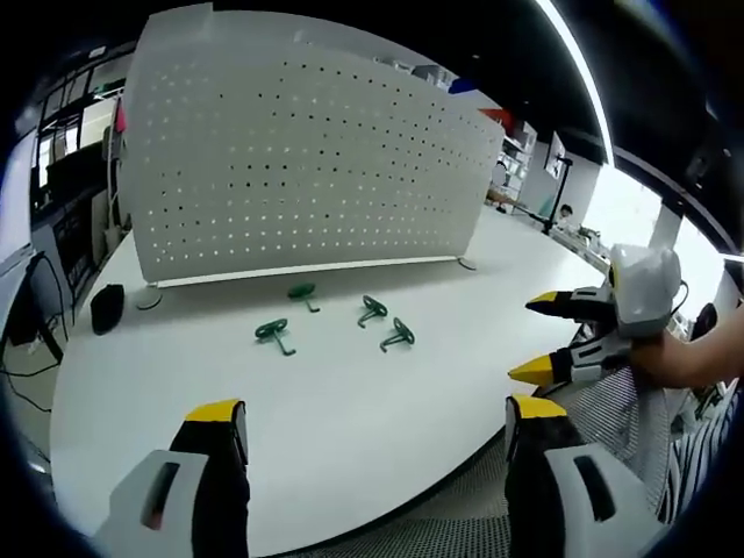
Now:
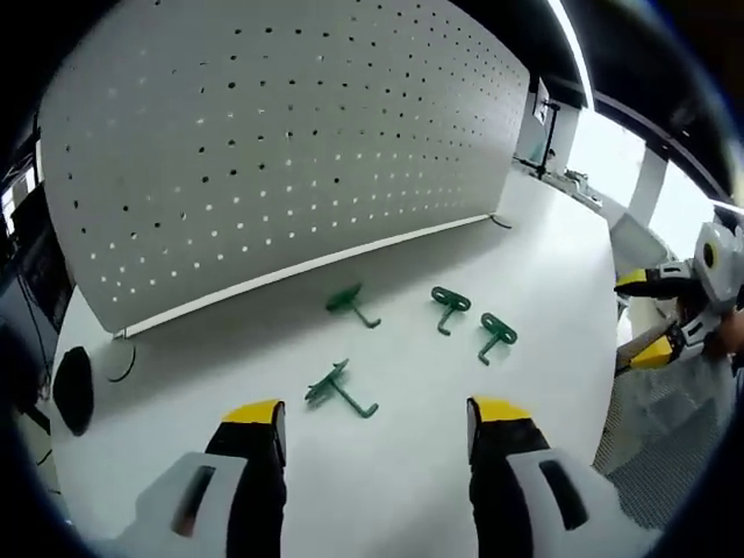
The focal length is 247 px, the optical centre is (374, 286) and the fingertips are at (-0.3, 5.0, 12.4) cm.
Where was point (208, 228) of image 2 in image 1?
[227, 231]
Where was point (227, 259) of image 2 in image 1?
[235, 254]
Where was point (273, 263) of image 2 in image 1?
[265, 263]
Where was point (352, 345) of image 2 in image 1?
[295, 319]
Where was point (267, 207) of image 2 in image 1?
[267, 226]
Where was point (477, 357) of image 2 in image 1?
[379, 346]
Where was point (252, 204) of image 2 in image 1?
[257, 222]
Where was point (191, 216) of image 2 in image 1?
[217, 221]
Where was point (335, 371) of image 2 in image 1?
[277, 324]
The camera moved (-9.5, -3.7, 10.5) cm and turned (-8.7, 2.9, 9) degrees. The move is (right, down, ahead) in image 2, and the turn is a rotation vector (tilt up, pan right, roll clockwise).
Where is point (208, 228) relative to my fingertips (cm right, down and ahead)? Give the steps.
Same point in image 1: (227, 231)
Lens distortion: too large to triangulate
Depth ≈ 17.8 cm
Right of the camera ≈ -14.7 cm
Down from the camera ≈ -5.1 cm
From the fingertips = (right, down, depth) - fingertips = (-14.7, -5.1, 17.8) - (-0.3, 5.0, 12.4) = (-14.4, -10.1, 5.4) cm
Between the fingers? no
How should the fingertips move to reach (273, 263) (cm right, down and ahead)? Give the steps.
Same point in image 1: (265, 263)
Lens distortion: too large to triangulate
Depth ≈ 24.5 cm
Right of the camera ≈ -10.6 cm
Down from the camera ≈ -2.4 cm
From the fingertips = (right, down, depth) - fingertips = (-10.6, -2.4, 24.5) - (-0.3, 5.0, 12.4) = (-10.3, -7.4, 12.1) cm
Between the fingers? no
